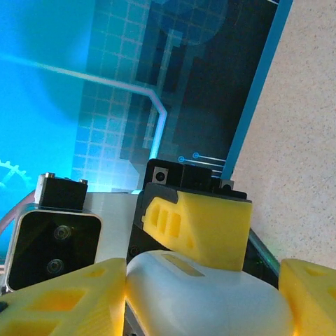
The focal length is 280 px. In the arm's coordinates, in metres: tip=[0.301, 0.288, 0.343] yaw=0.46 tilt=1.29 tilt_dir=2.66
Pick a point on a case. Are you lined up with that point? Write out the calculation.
Case: at (206, 301)
Where the gripper would land if lowered vertically: (204, 272)
Gap right in the picture ≈ 0.016 m
Gap up in the picture ≈ -0.008 m
Picture right, in the arm's axes = (cos(yaw), sin(yaw)) = (cos(0.46), sin(0.46)) = (0.896, 0.444)
Picture up, in the arm's axes = (-sin(yaw), cos(yaw)) = (-0.444, 0.896)
Move = gap right · picture right + gap up · picture up = 0.016 · (0.896, 0.444) + (-0.008) · (-0.444, 0.896) = (0.018, 0.000) m
New position = tip + move = (0.301, 0.288) + (0.018, 0.000) = (0.319, 0.288) m
Length of the move = √(0.018² + 0.000²) = 0.018 m
Lined up (within 0.02 m)? 0.018 < 0.02, so yes
